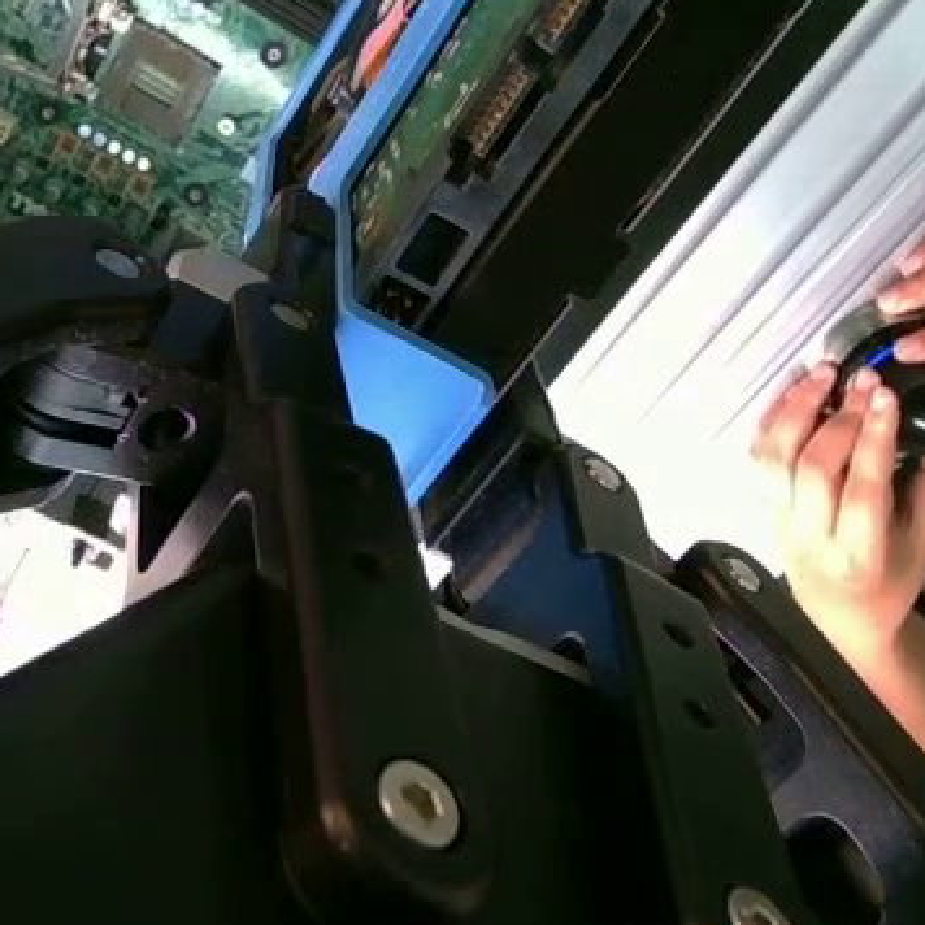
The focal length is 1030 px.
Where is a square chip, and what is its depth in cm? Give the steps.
Position in the image: (154, 81)
Opposite edges: (114, 57), (199, 107)
Span in the image = √((199 - 114)² + (107 - 57)²) = 99 px
True span ≈ 4.2 cm
Depth = focal length · true span / span in the image = 1030 · 4.2 / 99 = 43.7 cm
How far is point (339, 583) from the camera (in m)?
0.080
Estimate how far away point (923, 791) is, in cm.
9.6
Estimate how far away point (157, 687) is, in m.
0.072
